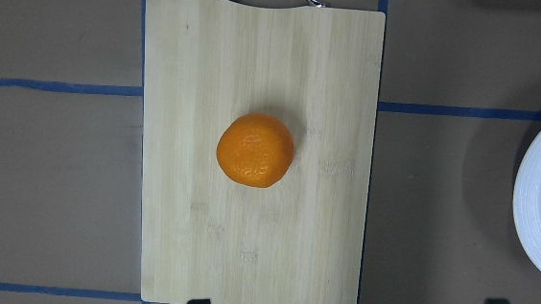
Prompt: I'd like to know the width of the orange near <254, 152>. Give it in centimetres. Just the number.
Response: 6.6

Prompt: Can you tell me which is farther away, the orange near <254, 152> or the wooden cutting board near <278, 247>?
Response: wooden cutting board

